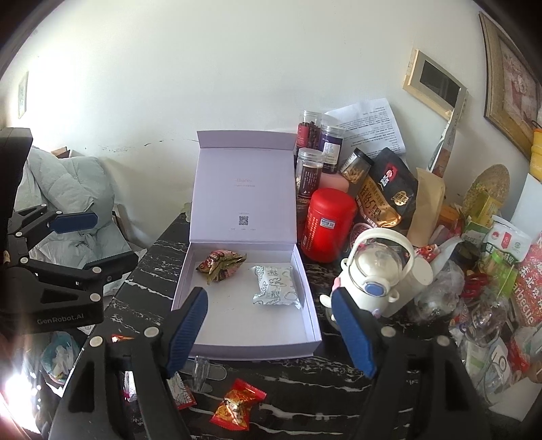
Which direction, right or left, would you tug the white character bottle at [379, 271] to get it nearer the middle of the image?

left

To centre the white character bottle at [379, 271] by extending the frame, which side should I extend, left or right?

right

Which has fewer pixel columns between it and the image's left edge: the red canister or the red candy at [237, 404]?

the red candy

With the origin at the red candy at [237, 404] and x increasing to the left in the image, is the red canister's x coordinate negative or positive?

negative

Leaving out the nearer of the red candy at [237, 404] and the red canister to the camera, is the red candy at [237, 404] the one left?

no

